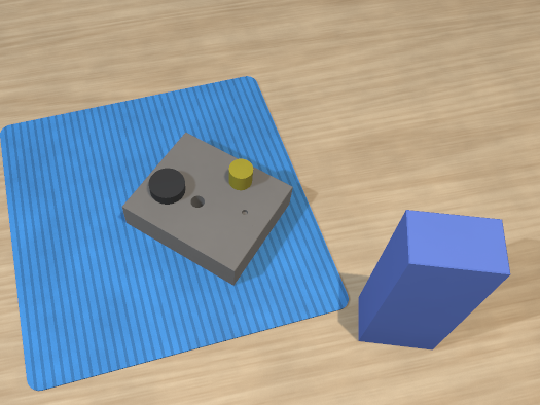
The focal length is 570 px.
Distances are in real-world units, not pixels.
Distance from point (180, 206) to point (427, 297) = 23.9 centimeters
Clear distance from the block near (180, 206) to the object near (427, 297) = 10.4 centimeters
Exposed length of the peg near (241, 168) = 2.0 centimeters
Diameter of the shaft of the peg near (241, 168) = 2.3 centimeters
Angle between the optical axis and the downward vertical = 33 deg
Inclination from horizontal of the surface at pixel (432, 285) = 90 deg
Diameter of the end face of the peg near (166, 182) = 3.5 centimeters
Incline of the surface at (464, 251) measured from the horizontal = 0 deg
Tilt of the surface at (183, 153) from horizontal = 0 deg
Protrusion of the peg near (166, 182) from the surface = 1.1 centimeters
